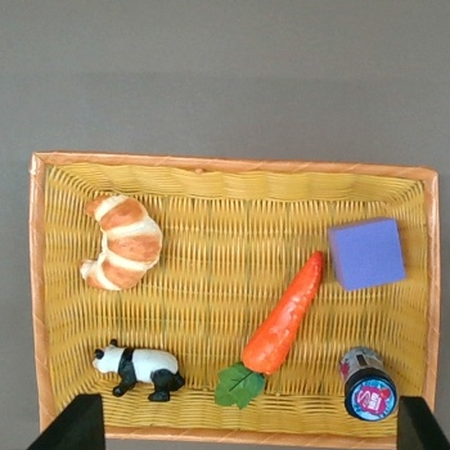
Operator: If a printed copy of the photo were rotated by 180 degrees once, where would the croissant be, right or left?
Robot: right
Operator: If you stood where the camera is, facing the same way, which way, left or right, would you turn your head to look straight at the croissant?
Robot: left
